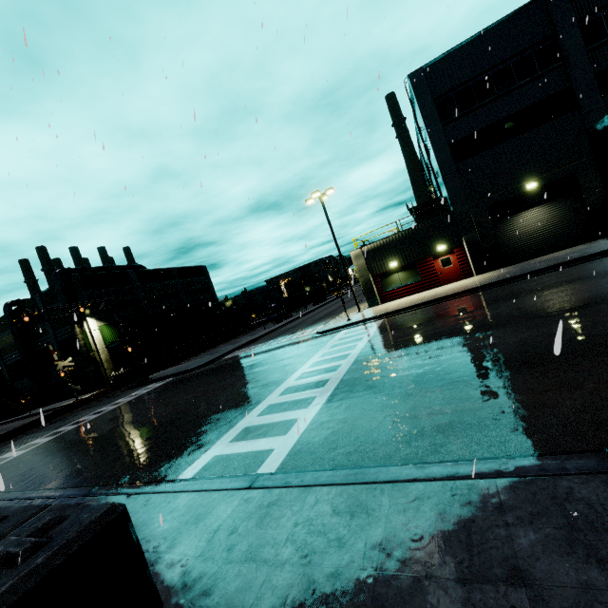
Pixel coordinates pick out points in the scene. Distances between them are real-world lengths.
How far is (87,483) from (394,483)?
30.8ft

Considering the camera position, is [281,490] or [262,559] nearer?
[262,559]

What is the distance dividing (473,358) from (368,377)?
2.99 meters

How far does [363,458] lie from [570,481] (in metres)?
2.93

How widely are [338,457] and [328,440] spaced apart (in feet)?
2.58

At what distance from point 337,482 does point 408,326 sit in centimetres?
1113

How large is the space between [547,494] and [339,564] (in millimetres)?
2313

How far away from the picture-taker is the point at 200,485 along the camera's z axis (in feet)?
19.2

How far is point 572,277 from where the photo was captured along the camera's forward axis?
12859 millimetres

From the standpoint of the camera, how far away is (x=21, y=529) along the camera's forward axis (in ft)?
7.75

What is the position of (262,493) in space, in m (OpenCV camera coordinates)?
(-0.67, 3.09, 4.95)

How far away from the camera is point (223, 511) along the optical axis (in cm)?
484

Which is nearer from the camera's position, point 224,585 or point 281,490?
point 224,585

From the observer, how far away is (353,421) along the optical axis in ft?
22.7

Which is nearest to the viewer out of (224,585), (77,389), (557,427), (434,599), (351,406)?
(434,599)

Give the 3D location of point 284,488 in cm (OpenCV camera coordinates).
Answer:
(-31, 296, 488)

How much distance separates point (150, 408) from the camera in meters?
16.9

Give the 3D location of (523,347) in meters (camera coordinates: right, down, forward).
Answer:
(5.56, 1.09, 7.68)

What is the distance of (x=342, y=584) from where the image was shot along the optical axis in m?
3.00

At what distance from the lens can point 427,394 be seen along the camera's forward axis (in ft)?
22.8

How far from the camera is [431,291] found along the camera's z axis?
72.4 feet

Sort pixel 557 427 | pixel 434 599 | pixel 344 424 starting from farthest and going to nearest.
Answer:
1. pixel 344 424
2. pixel 557 427
3. pixel 434 599

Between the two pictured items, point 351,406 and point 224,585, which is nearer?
point 224,585
